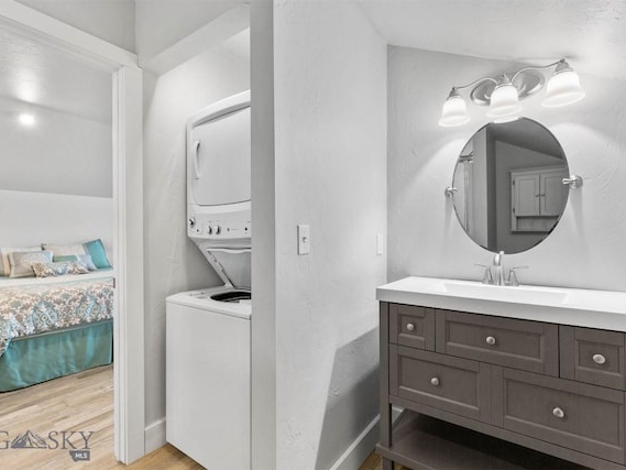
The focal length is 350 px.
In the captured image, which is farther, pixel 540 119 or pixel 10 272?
pixel 10 272

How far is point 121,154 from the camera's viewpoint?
1.73 meters

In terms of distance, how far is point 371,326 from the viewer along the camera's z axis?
1.95m

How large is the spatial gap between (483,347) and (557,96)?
1.12 meters

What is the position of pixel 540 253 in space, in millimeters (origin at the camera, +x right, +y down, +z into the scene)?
(1109, 91, 1685)

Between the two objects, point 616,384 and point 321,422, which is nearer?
point 616,384

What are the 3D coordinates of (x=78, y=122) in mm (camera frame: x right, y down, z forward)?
(-2997, -1434, 4413)

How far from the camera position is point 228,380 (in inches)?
57.6

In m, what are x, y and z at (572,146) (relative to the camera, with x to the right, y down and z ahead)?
(1.20, -0.41, 1.60)

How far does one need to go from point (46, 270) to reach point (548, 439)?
14.7ft

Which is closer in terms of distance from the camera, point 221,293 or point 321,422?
point 321,422

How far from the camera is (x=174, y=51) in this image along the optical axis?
5.49 feet

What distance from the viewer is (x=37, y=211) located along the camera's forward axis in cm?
415

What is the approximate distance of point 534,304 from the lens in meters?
1.22

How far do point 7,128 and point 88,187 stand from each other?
1.06 m

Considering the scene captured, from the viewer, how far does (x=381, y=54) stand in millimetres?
2015

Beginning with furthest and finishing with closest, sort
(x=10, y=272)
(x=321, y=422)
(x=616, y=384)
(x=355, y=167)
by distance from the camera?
(x=10, y=272), (x=355, y=167), (x=321, y=422), (x=616, y=384)

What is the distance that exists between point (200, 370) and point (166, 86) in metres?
1.53

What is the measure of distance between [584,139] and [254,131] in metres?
1.48

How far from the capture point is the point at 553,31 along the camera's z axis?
1.49 metres

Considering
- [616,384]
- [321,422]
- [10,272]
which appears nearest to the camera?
[616,384]

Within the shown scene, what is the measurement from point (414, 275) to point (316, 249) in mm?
836

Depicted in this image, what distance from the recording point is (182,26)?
1611mm
